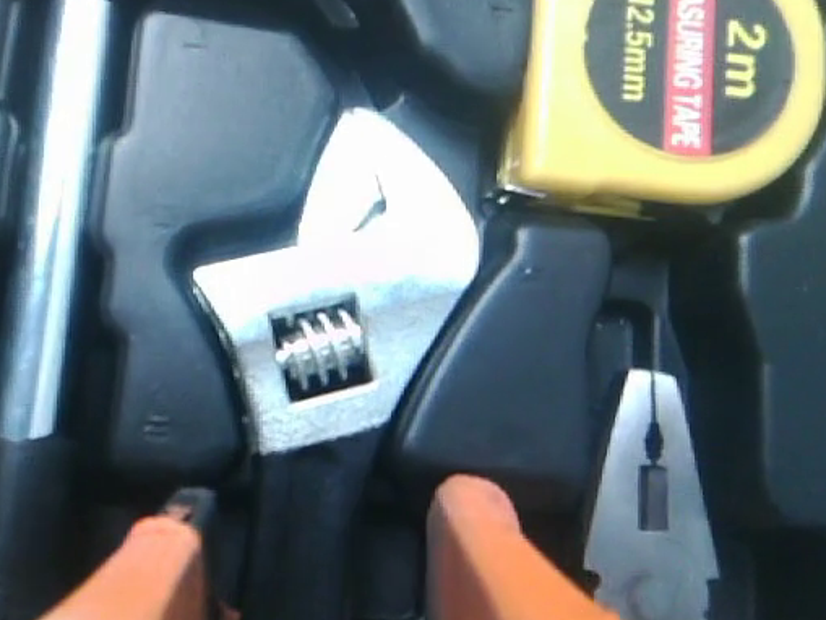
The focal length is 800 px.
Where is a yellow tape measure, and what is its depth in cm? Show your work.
Position in the image: (675, 81)
Edge pixels: (524, 90), (823, 90)
Apparent size = 823 - 524 = 299 px
Physical size ≈ 5.6 cm
Depth = focal length * physical size / apparent size = 800 * 5.6 / 299 = 15.0 cm
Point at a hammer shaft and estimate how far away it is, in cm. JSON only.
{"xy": [60, 219], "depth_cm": 13.7}
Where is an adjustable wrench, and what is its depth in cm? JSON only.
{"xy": [343, 323], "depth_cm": 14.0}
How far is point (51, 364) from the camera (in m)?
0.133
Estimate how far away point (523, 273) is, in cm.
14.4
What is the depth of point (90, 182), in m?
0.139
